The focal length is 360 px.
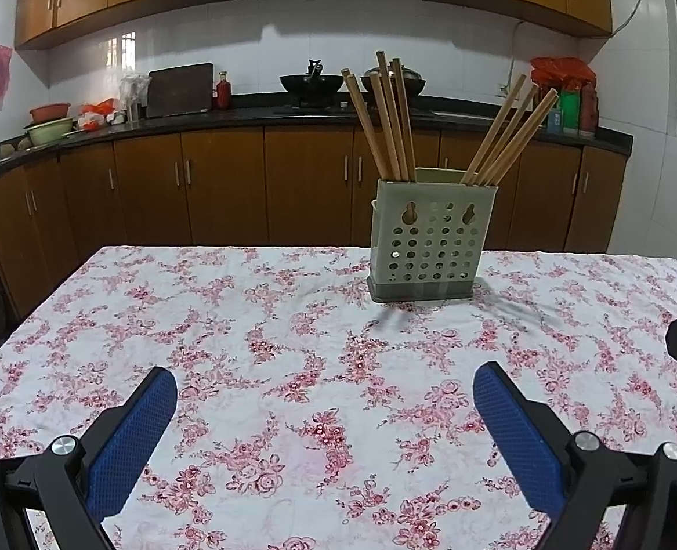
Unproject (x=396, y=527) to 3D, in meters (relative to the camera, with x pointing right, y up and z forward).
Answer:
(0.038, -0.160, 0.184)

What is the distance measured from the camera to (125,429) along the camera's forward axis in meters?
0.074

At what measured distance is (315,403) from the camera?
0.280 m

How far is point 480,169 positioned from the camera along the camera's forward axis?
0.353 m

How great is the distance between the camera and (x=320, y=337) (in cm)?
35.8

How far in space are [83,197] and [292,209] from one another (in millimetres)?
1139

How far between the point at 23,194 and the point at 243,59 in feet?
4.602

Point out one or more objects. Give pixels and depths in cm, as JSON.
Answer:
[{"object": "table", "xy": [269, 353], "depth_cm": 33.2}, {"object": "pale green perforated utensil holder", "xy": [423, 243], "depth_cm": 38.7}, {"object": "dark counter", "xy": [210, 118], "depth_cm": 149.7}]

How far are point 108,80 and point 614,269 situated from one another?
8.637ft

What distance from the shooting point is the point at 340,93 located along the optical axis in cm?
170.7

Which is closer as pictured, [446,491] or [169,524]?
[169,524]

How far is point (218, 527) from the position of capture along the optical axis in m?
0.176

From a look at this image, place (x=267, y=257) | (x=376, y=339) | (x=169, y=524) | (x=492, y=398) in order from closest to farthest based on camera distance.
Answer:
1. (x=492, y=398)
2. (x=169, y=524)
3. (x=376, y=339)
4. (x=267, y=257)

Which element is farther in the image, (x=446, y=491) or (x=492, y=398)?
(x=446, y=491)

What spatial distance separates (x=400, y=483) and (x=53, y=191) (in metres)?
1.993

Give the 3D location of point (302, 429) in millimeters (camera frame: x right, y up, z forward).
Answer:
(-27, -119, 256)

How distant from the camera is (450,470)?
0.221m

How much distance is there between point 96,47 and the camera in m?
1.590
